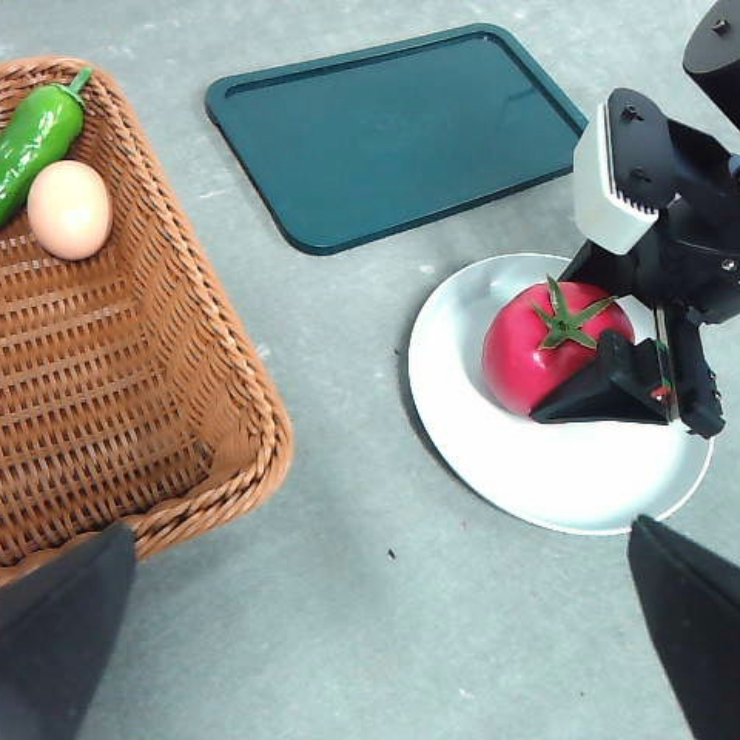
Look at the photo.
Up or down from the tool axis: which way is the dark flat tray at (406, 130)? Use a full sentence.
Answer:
In the end effector's frame, pointing straight at the dark flat tray at (406, 130) requires the gripper to move up.
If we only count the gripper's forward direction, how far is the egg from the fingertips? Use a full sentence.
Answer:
The approach-axis offset between the TCP and the egg is 27.6 centimeters.
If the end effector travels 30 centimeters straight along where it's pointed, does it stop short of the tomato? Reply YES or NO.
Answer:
NO.
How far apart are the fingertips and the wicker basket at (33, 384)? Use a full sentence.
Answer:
The wicker basket sits 30.1 centimeters from the gripper's fingertips.
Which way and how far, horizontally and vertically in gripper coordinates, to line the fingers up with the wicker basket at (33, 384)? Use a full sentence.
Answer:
To line the gripper up with the wicker basket at (33, 384) in its own frame, it should move 18.2 centimeters to the left and 6.2 centimeters down.
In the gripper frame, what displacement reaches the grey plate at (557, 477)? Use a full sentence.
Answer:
The hand-frame displacement from the fingertips to the grey plate at (557, 477) is 9.7 centimeters to the right, 12.5 centimeters down and 24.7 centimeters forward.
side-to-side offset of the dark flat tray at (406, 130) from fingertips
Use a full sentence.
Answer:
I need to move sideways to line up with the dark flat tray, and the move is 1.5 centimeters to the right.
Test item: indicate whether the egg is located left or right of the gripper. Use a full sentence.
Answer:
To reach the egg, the hand has to go left.
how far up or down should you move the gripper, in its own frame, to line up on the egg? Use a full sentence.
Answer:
To line the gripper up with the egg in its own frame, it must move 2.0 centimeters up.
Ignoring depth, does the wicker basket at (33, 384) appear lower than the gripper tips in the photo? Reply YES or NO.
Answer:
NO.
